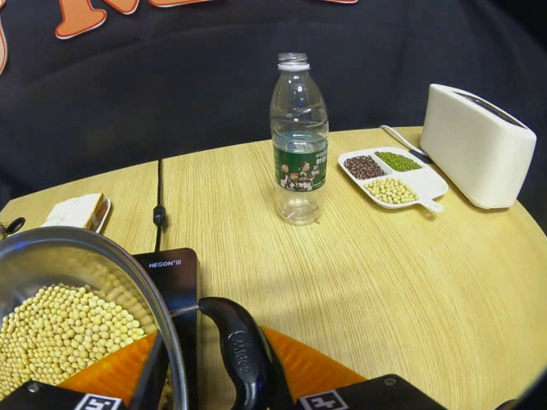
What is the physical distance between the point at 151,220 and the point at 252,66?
0.394 m

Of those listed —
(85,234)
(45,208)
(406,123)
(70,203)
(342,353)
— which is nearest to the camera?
(85,234)

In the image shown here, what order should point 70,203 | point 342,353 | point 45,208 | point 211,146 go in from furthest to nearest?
point 211,146, point 45,208, point 70,203, point 342,353

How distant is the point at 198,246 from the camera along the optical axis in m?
0.294

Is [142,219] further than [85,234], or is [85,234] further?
[142,219]

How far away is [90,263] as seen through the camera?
0.513 ft

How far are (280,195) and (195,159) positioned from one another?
239mm

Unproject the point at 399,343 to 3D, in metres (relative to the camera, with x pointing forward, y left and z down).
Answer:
(0.189, -0.127, 0.136)

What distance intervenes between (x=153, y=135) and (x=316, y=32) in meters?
0.441

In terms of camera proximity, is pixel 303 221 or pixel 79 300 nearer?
pixel 79 300

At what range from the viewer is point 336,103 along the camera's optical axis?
56.2 centimetres

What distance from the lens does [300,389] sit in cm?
7.6

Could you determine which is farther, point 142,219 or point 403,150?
point 403,150

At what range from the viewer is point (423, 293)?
23.1 centimetres

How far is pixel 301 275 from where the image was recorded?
0.260 meters

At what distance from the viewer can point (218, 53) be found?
42.5cm

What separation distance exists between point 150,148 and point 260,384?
54.7 centimetres

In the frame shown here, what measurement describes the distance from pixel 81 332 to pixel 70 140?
49.4 centimetres

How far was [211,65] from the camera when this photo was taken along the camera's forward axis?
17.22 inches

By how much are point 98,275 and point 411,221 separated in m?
0.359

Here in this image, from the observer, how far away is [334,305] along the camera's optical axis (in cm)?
23.0

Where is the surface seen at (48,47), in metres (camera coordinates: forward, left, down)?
(0.273, 0.395, -0.371)

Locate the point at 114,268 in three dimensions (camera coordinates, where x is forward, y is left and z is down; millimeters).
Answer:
(143, 102, 47)
